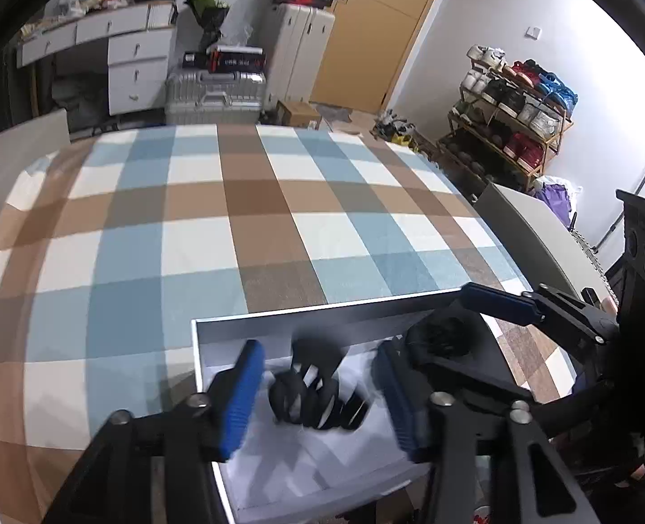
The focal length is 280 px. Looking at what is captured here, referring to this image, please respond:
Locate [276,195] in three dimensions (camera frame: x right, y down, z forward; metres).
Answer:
(-0.049, -0.072, 0.293)

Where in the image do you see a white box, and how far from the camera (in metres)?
(319, 321), 0.148 metres

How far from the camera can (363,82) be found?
1900 millimetres

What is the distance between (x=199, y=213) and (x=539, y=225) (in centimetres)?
55.7

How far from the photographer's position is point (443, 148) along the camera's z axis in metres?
1.488

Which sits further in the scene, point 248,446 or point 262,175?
point 262,175

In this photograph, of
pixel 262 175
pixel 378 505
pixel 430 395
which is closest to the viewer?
pixel 430 395

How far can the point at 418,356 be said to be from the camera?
6.60 inches

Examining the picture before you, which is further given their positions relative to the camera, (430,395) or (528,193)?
(528,193)

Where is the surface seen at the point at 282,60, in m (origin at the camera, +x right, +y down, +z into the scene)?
(-0.204, -1.062, 1.160)

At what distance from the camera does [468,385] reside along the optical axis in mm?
91

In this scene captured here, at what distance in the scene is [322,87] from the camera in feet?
6.081

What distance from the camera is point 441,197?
16.46 inches

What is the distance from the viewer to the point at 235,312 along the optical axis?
0.190 m

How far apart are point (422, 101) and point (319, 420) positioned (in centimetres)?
234.6

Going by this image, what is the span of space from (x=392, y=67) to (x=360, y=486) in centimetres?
252.3

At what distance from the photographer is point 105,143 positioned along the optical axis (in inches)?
11.08

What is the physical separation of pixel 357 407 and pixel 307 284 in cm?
11.0
